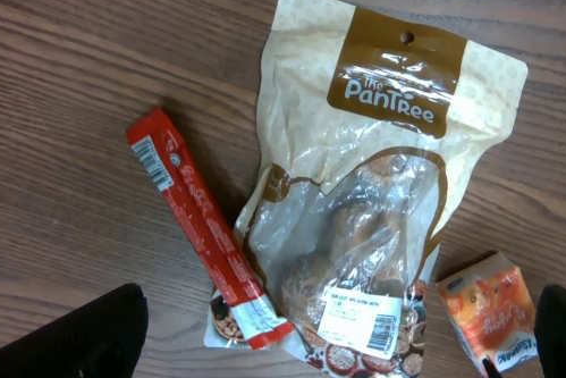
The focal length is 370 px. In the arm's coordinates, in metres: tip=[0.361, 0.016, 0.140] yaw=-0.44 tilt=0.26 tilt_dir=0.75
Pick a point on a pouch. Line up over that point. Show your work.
Pouch: at (365, 196)
Spot straight below the gripper: (315, 188)
Error right in the image ≈ 0.029 m
Error up in the image ≈ -0.005 m
Image right, in the arm's axes = (cos(yaw), sin(yaw)) = (cos(-0.44), sin(-0.44)) = (0.905, -0.426)
Image up, in the arm's axes = (-sin(yaw), cos(yaw)) = (0.426, 0.905)
Move = error right * image right + error up * image up = 0.029 * (0.905, -0.426) + (-0.005) * (0.426, 0.905) = (0.024, -0.017) m
New position = tip + move = (0.361, 0.016) + (0.024, -0.017) = (0.385, -0.001) m
Length of the move = sqrt(0.024^2 + (-0.017)^2) = 0.029 m
Already lined up (within 0.02 m)? 0.029 >= 0.02, so no
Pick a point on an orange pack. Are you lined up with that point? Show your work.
Orange pack: at (489, 321)
Spot straight below the gripper: (315, 188)
Error right in the image ≈ 0.115 m
Error up in the image ≈ -0.093 m
Image right, in the arm's axes = (cos(yaw), sin(yaw)) = (cos(-0.44), sin(-0.44)) = (0.905, -0.426)
Image up, in the arm's axes = (-sin(yaw), cos(yaw)) = (0.426, 0.905)
Move = error right * image right + error up * image up = 0.115 * (0.905, -0.426) + (-0.093) * (0.426, 0.905) = (0.064, -0.133) m
New position = tip + move = (0.361, 0.016) + (0.064, -0.133) = (0.425, -0.117) m
Length of the move = sqrt(0.064^2 + (-0.133)^2) = 0.148 m
Lined up (within 0.02 m)? 0.148 >= 0.02, so no
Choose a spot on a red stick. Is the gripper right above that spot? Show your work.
Red stick: at (207, 242)
Spot straight below the gripper: (315, 188)
Error right in the image ≈ -0.065 m
Error up in the image ≈ -0.034 m
Image right, in the arm's axes = (cos(yaw), sin(yaw)) = (cos(-0.44), sin(-0.44)) = (0.905, -0.426)
Image up, in the arm's axes = (-sin(yaw), cos(yaw)) = (0.426, 0.905)
Move = error right * image right + error up * image up = -0.065 * (0.905, -0.426) + (-0.034) * (0.426, 0.905) = (-0.073, -0.003) m
New position = tip + move = (0.361, 0.016) + (-0.073, -0.003) = (0.288, 0.013) m
Length of the move = sqrt((-0.073)^2 + (-0.003)^2) = 0.073 m
Lined up (within 0.02 m)? 0.073 >= 0.02, so no
